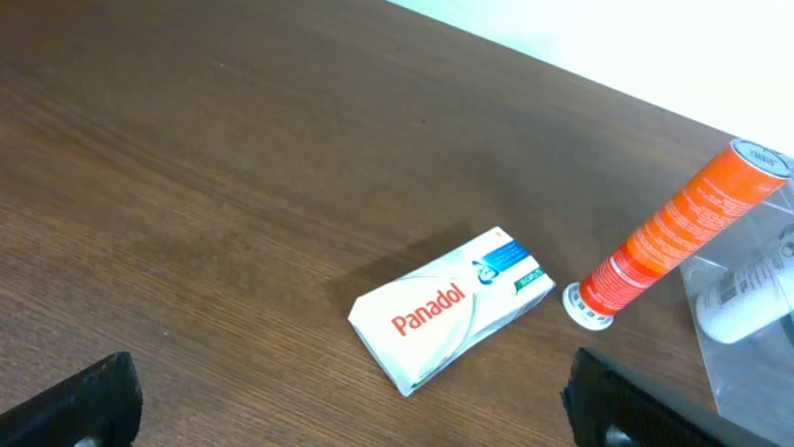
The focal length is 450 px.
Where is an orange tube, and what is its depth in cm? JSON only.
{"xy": [674, 227], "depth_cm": 22.7}
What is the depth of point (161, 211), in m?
0.272
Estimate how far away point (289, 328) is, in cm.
24.0
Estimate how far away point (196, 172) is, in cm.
29.8
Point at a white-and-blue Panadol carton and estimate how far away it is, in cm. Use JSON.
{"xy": [453, 308], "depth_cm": 23.8}
